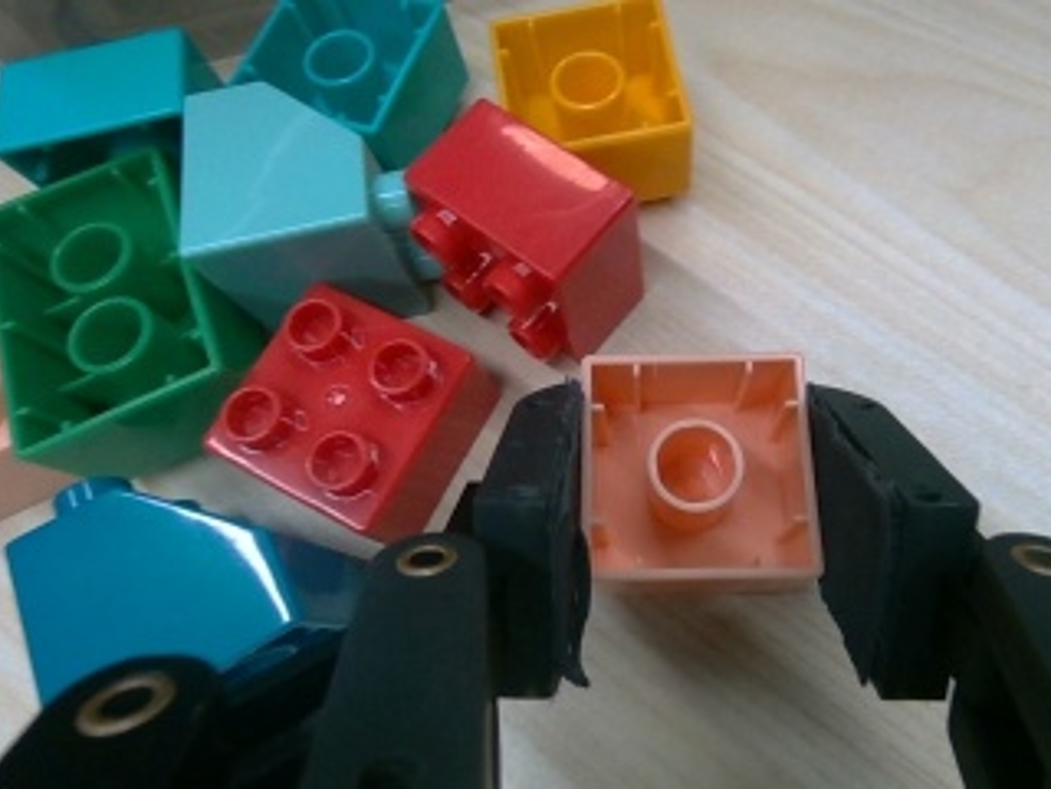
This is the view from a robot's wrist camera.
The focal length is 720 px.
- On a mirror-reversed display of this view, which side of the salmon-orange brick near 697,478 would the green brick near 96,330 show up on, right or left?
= right
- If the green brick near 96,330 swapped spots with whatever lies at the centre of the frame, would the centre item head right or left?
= left
